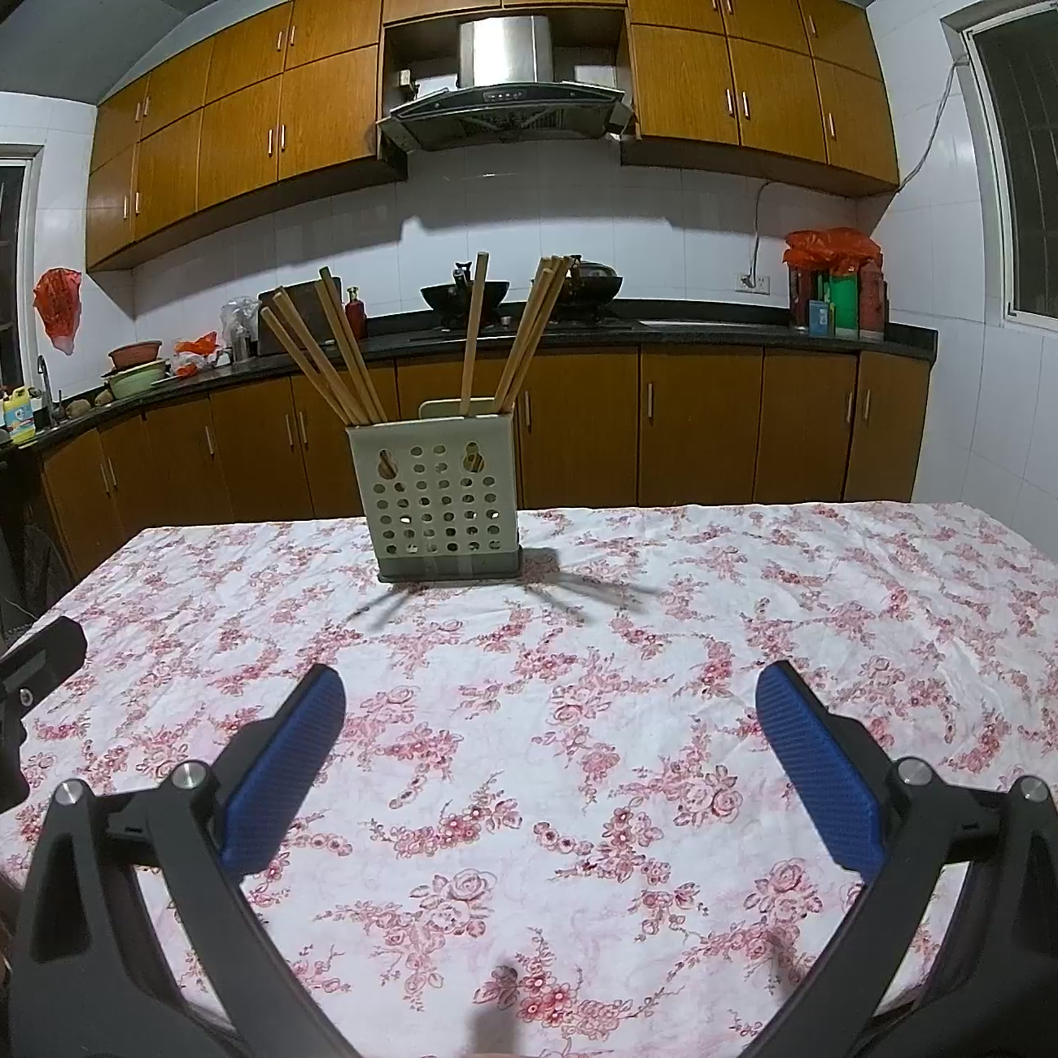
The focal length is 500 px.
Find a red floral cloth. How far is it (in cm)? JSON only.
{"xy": [553, 839], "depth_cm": 20.4}
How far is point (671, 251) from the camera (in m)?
1.78
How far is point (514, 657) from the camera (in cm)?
33.1
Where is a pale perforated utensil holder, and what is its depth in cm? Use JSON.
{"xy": [435, 479], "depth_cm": 38.5}
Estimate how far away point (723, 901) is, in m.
0.17
